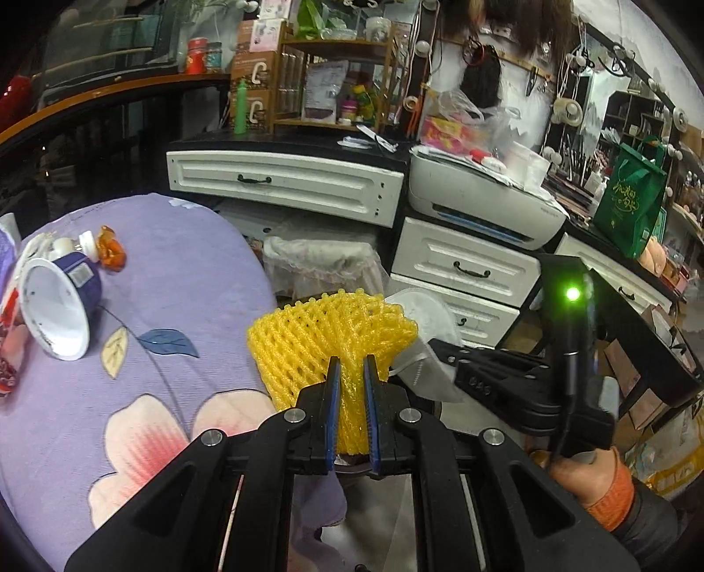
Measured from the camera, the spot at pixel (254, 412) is fourteen centimetres away.
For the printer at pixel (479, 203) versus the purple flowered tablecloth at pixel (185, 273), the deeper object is the printer.
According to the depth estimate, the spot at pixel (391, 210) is sixty-four centimetres from the camera.
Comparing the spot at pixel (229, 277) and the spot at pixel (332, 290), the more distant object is the spot at pixel (332, 290).
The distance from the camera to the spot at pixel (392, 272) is seventy-five centimetres.
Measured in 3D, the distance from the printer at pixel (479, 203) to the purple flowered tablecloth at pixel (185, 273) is fifty-eight centimetres.
